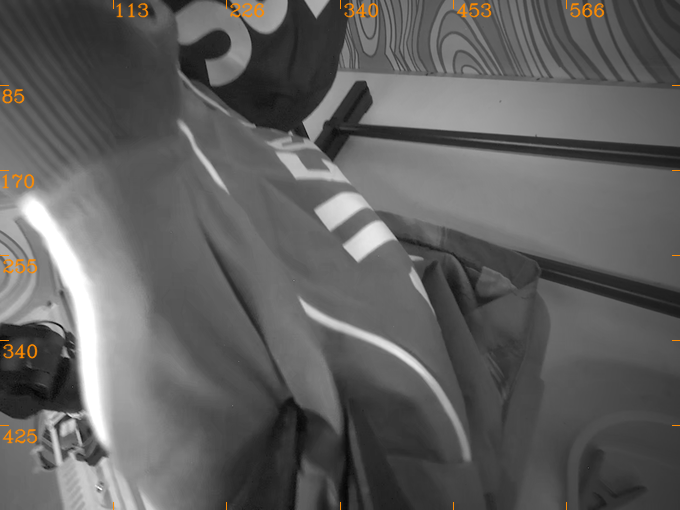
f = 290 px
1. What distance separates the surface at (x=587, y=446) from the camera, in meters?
0.214 meters.
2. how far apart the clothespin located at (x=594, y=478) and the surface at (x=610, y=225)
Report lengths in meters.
0.234 meters.
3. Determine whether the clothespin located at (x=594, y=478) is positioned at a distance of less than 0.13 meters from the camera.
No.
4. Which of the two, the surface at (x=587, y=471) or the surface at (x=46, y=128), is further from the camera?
The surface at (x=587, y=471).
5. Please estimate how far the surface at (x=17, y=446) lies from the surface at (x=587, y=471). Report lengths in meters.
0.714 meters.
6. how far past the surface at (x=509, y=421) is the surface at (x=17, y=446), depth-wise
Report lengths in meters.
0.225 meters.
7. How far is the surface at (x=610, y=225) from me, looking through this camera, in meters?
0.330 meters.
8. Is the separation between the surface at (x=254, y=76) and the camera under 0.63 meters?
Yes.
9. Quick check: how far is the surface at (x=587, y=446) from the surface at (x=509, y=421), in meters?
0.089 meters.
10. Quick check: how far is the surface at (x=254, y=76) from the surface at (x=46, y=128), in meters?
0.331 meters.
